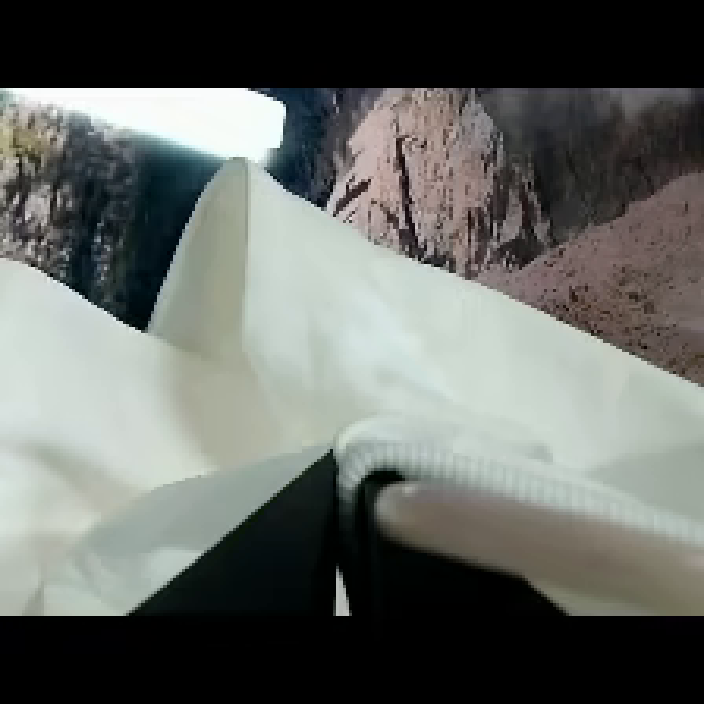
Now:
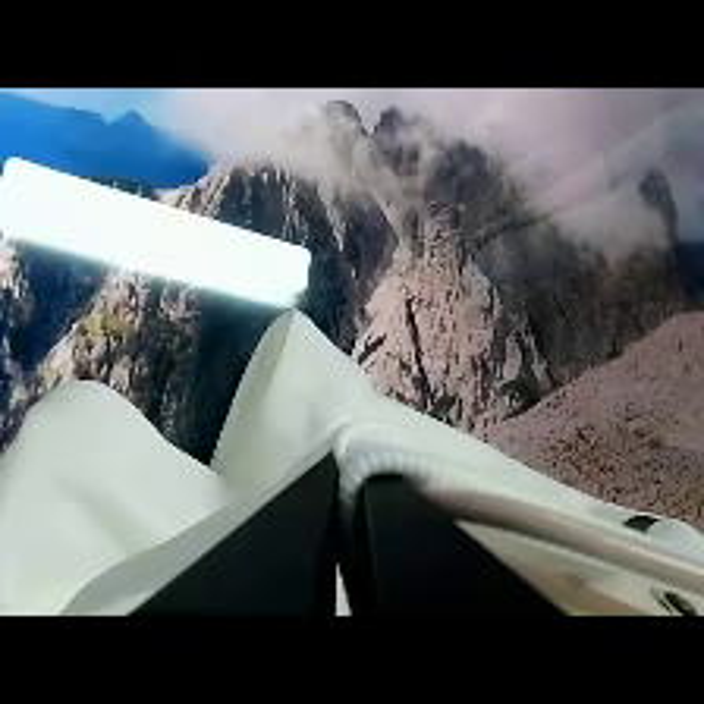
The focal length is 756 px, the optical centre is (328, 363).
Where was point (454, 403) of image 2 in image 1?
[444, 263]
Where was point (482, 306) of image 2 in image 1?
[483, 153]
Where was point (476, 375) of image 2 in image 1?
[471, 232]
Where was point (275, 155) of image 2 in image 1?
out of view
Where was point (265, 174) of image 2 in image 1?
out of view
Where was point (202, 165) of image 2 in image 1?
out of view
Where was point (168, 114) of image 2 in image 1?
out of view
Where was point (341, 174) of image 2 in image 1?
out of view
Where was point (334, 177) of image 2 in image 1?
out of view
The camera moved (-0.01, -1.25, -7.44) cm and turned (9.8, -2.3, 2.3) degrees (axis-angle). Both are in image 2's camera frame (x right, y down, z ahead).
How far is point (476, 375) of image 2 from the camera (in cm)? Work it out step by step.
Match in image 1: (471, 232)
Lens distortion: small
Without the rotation = (471, 232) rotated by (-9.8, 2.3, -2.3) degrees = (498, 356)
Shift in x = 498 − 476 = 22 px
Pixels from centre = 498 − 328 = 170 px
Depth = (focal length × move right − pixels from centre × move ahead) ÷ shift = (756 × (-0.01) − 170 × (-7.44)) ÷ 22 = (-7.56 − (-1264.8)) ÷ 22 = 1257.24 ÷ 22 = 57.1 cm
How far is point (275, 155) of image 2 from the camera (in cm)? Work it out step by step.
Match in image 1: out of view, so can't triangulate
Estimated depth ≈ 48.7 cm
